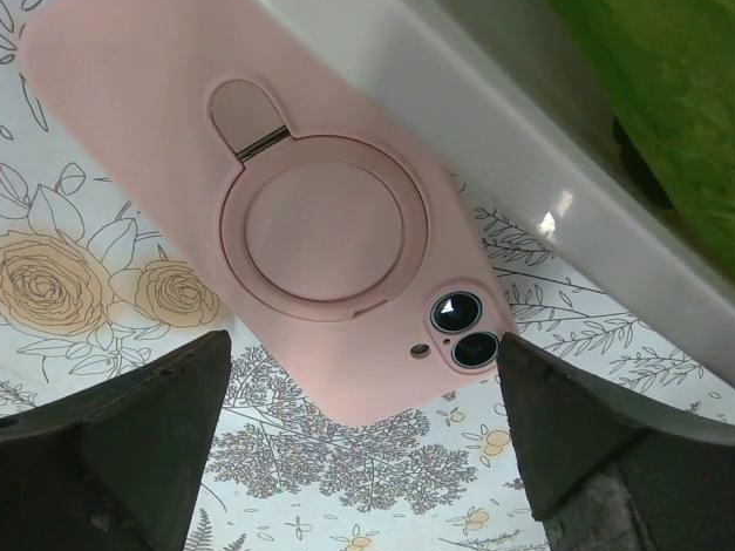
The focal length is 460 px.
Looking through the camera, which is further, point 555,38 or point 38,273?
point 38,273

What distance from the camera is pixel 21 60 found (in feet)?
0.322

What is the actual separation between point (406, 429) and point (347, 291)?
0.084 meters

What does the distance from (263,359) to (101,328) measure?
5.5 centimetres

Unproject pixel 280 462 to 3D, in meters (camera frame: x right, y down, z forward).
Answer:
(-0.037, 0.080, 0.194)

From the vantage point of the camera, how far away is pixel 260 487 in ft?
0.664

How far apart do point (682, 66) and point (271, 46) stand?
8.0 cm

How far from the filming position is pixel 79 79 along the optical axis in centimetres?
10.0

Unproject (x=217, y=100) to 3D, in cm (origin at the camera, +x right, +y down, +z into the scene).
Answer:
(-3.4, -4.0, 10.4)

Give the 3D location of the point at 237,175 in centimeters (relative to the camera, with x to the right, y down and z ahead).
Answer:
(-3.2, -2.5, 11.4)

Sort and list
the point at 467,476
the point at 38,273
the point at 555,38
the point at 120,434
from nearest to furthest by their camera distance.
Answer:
the point at 120,434
the point at 555,38
the point at 38,273
the point at 467,476

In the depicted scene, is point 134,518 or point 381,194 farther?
point 381,194

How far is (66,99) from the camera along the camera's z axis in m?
0.102

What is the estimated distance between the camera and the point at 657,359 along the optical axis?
6.97 inches

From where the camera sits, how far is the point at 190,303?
150mm

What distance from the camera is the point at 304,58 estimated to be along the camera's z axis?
102 millimetres

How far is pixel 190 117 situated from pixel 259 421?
12.0 cm

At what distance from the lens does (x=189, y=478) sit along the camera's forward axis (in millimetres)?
113

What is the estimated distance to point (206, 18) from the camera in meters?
0.096

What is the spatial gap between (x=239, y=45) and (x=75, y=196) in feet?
0.224

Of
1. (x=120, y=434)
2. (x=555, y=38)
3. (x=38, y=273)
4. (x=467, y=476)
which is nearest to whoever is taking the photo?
(x=120, y=434)

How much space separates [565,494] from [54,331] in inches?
6.31
